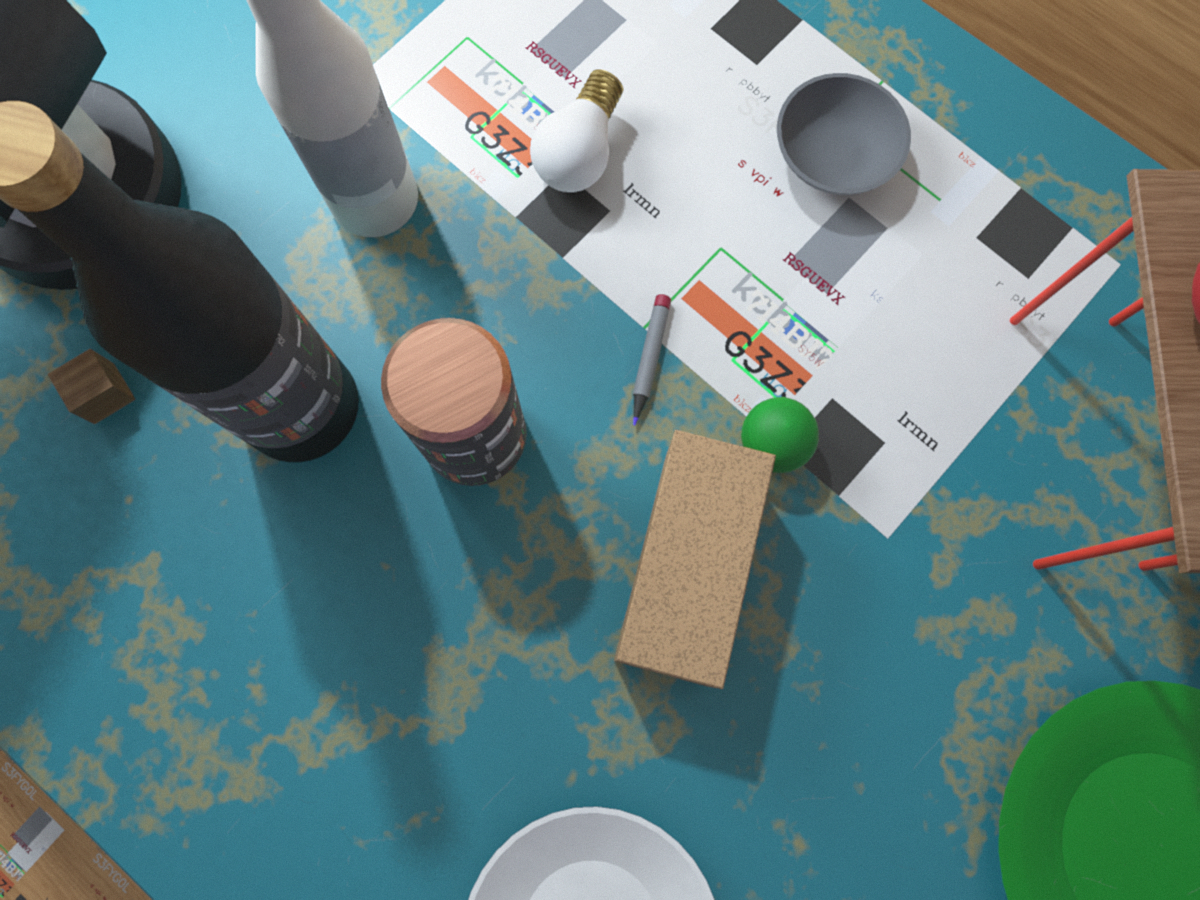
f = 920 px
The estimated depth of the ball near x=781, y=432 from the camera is 53.7 centimetres.
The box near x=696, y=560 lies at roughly 49.9 centimetres from the camera.
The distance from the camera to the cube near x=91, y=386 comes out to 55.7 centimetres.
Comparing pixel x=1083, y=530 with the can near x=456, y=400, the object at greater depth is pixel x=1083, y=530.
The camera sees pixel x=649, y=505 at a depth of 57.3 centimetres.
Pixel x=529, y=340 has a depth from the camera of 59.7 centimetres.
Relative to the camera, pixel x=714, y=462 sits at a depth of 51.1 centimetres.
